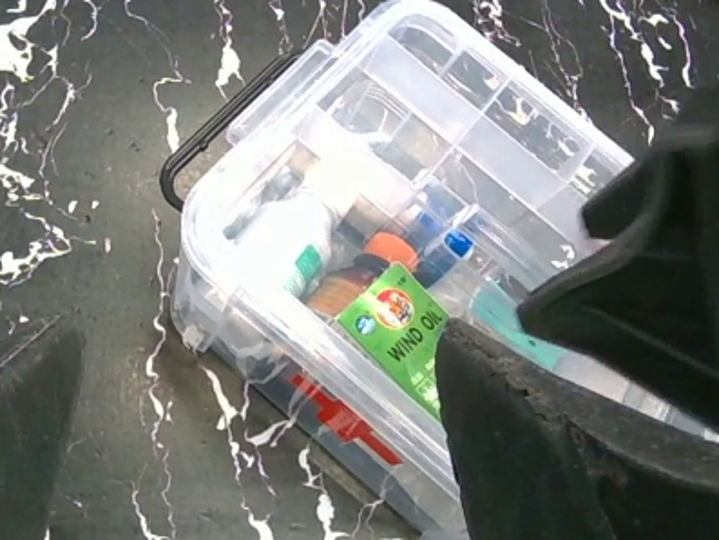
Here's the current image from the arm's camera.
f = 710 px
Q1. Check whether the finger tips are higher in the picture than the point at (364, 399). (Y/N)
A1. Y

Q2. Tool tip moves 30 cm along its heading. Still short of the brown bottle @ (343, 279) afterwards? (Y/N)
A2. N

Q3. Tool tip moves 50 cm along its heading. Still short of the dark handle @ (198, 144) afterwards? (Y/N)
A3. N

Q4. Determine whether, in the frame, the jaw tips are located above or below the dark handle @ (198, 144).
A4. below

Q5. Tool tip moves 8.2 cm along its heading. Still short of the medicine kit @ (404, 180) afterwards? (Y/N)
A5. Y

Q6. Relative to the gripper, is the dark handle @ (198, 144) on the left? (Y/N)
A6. Y

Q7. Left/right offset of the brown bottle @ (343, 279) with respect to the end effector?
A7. right: 1.6 in

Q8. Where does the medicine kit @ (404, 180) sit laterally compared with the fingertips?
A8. right: 2.6 in

